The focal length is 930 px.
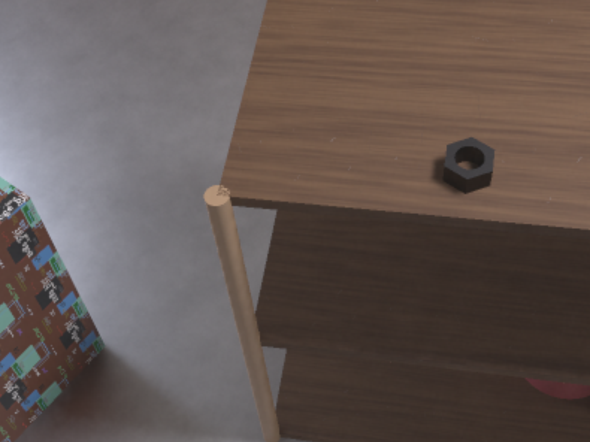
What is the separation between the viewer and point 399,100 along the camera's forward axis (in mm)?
685

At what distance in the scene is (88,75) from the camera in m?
1.34

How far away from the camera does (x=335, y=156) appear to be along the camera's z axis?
659 mm

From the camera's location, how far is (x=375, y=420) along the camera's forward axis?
100.2 cm

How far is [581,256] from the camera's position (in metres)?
0.85

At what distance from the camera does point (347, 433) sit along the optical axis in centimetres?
99.6
